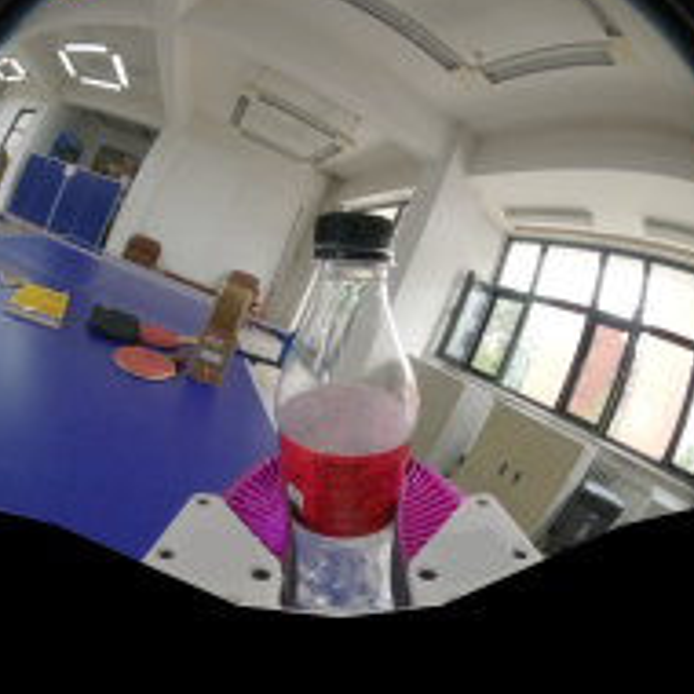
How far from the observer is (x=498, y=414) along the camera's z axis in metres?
2.275

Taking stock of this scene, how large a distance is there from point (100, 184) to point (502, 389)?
291.29 inches

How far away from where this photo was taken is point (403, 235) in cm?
326.6

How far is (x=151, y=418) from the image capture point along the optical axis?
490 millimetres

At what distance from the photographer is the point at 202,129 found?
15.677ft

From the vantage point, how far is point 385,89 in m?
2.472

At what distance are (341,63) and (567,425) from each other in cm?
421.2

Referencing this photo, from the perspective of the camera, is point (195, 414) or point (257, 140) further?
point (257, 140)

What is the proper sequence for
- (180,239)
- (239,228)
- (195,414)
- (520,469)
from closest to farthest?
(195,414)
(520,469)
(180,239)
(239,228)

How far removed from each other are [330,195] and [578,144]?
5.487 m

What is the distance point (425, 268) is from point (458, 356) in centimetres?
138.2

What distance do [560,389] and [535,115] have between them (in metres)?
2.874

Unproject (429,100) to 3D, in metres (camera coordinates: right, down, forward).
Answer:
(0.952, -2.746, 2.697)

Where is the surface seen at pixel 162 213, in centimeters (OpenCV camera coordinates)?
(-358.7, -254.3, 505.0)

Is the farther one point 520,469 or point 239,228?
point 239,228

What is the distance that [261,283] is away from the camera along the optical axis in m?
6.407

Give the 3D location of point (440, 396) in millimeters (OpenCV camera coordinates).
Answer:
(832, 446, 2757)

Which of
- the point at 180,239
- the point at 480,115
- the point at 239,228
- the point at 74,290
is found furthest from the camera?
the point at 239,228

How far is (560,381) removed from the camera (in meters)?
2.900

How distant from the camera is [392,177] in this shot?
4.567 m

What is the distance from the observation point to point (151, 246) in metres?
4.688

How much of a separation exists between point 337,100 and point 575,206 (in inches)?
106.67

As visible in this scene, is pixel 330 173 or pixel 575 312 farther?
pixel 330 173
